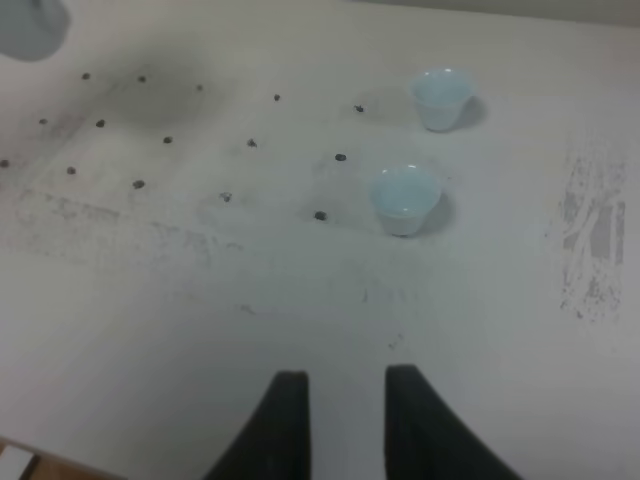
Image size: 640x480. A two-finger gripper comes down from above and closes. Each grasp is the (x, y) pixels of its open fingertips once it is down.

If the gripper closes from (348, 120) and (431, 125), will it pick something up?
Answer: No

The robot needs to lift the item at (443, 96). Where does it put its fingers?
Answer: [[394, 108], [482, 115]]

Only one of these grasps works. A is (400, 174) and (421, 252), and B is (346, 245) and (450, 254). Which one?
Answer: A

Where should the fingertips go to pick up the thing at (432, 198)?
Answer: [[352, 208], [451, 215]]

